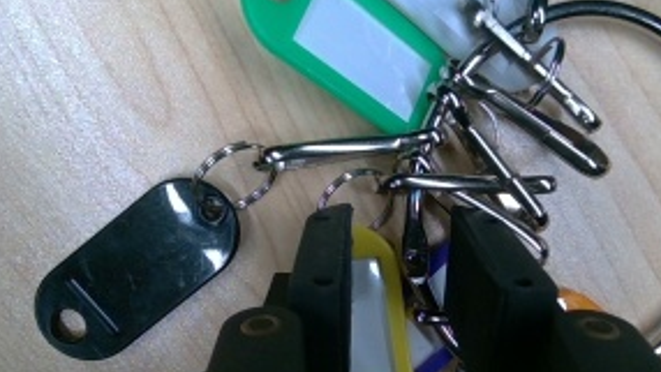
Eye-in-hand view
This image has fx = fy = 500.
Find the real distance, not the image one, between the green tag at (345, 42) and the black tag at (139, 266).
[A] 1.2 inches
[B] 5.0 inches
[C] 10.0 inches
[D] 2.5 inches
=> D
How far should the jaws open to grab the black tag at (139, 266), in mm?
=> 22 millimetres
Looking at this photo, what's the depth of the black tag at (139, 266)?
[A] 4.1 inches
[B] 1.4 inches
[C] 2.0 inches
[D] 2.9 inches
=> A
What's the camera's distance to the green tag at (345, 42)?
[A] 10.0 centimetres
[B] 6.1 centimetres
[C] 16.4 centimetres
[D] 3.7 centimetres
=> A
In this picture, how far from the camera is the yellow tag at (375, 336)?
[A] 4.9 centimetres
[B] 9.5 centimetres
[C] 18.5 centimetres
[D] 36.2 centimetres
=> B
